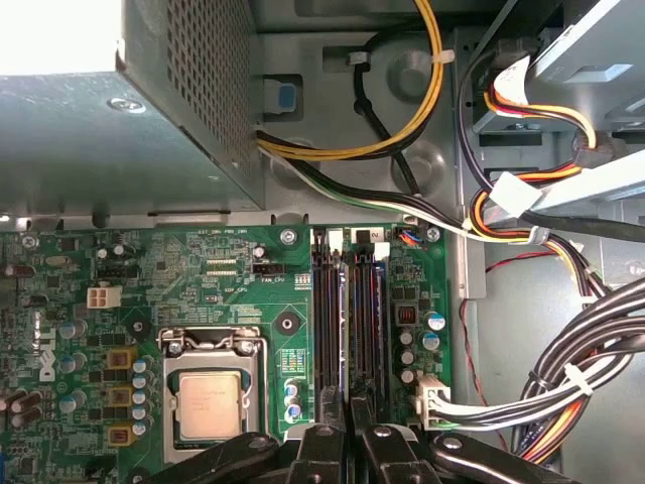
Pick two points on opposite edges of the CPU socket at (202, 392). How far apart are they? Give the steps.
Physical size ≈ 4.6 cm
Opposite edges: (163, 395), (258, 390)
Size in the image = √((258 - 163)² + (395 - 390)²) = 95 px
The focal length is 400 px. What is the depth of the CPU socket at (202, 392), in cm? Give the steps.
Distance = focal length · physical size / size in the image = 400 · 4.6 / 95 = 19.4 cm
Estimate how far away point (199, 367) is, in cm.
19.3
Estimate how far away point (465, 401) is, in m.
0.204
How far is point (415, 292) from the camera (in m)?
0.199
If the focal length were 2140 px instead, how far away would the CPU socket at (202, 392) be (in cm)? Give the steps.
Distance = focal length · physical size / size in the image = 2140 · 4.6 / 95 = 103.6 cm
